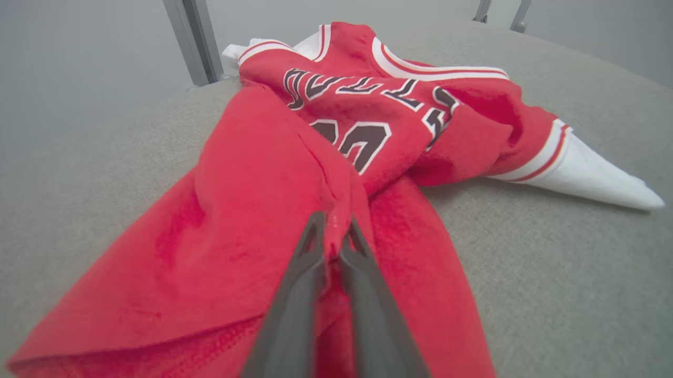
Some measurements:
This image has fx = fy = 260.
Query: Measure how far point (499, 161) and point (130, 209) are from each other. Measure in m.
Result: They're about 0.215 metres apart.
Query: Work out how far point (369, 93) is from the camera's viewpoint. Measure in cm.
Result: I'd estimate 15.0 centimetres.
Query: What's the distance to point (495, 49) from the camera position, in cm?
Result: I'd say 37.0 centimetres.
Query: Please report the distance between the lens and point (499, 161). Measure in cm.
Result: I'd estimate 14.3 centimetres.
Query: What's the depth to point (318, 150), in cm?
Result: Roughly 13.8 centimetres from the viewpoint.
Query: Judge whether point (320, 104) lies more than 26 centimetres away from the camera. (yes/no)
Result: No
